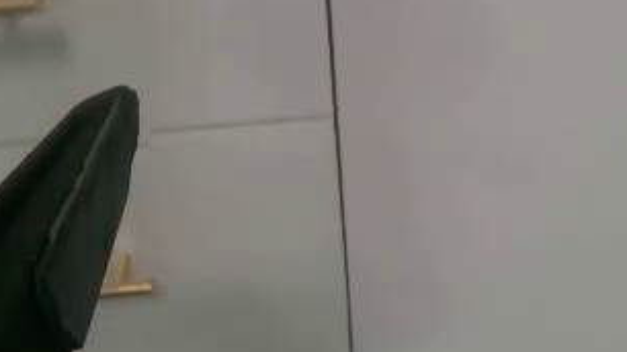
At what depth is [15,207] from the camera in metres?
0.093

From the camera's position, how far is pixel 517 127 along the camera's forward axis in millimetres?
447

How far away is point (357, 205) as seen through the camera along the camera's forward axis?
49.5 cm

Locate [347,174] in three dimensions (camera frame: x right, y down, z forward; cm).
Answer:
(2.4, -0.1, 46.6)

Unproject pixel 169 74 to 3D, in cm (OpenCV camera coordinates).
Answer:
(-8.2, -5.8, 38.1)

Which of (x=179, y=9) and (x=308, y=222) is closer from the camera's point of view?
(x=179, y=9)

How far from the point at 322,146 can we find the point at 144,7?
15.1 cm

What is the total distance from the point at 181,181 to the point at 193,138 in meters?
0.043

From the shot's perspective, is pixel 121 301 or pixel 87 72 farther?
pixel 121 301

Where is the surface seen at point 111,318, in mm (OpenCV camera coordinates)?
(-166, 116, 568)

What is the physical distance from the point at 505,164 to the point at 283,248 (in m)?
0.180

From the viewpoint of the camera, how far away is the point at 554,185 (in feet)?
1.653

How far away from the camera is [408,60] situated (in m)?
0.389

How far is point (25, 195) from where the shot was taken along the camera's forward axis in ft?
0.310

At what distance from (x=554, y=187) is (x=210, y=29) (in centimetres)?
29.4

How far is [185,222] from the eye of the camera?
48.6 cm

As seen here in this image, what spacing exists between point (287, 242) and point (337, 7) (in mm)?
221

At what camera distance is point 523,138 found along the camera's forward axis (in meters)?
0.457

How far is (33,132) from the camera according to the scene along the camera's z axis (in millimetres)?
404

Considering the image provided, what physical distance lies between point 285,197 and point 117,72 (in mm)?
155
